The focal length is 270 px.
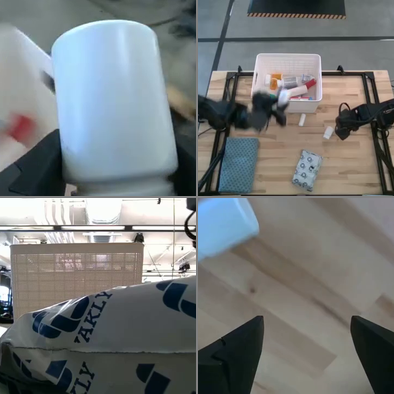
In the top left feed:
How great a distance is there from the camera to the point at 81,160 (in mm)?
82

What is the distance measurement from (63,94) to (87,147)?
0.067ft

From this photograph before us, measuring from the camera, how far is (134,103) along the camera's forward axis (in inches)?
3.25

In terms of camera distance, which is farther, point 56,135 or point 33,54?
point 33,54

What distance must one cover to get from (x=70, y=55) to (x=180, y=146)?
0.048 metres

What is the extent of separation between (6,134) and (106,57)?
19.25 inches

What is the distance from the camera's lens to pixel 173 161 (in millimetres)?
84

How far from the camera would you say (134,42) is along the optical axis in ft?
0.290

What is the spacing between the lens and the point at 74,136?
85mm

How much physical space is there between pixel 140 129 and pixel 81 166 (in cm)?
2.1

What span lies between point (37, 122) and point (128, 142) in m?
0.433

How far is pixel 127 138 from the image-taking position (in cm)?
8.0

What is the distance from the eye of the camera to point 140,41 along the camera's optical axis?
0.090 m

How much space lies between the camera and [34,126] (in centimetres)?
50.5

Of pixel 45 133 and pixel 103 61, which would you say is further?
pixel 45 133

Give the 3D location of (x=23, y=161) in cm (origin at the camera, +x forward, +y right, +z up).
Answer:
(7.6, -2.1, -1.8)

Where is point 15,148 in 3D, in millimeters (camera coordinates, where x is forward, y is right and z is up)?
(518, -162, -100)

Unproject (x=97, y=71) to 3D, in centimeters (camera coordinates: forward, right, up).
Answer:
(8.4, 0.0, 0.8)

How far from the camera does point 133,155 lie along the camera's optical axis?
0.259ft
